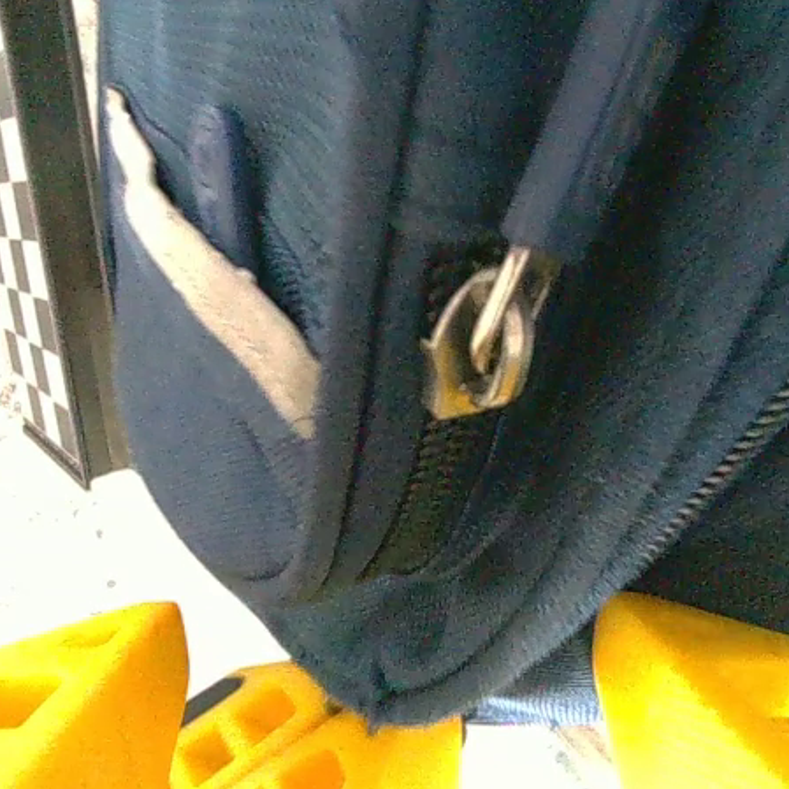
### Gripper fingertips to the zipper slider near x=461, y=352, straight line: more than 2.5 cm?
yes

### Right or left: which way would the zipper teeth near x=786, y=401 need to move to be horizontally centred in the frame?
left

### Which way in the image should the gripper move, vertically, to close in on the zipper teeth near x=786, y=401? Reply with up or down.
up

